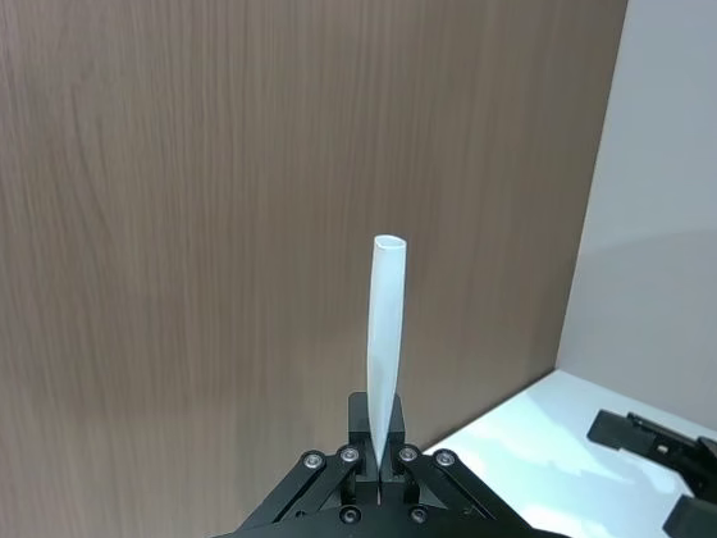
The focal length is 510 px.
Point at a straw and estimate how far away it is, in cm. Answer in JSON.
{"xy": [386, 334], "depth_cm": 16.0}
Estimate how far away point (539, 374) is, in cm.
77.3
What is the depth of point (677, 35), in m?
0.599
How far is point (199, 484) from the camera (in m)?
0.378
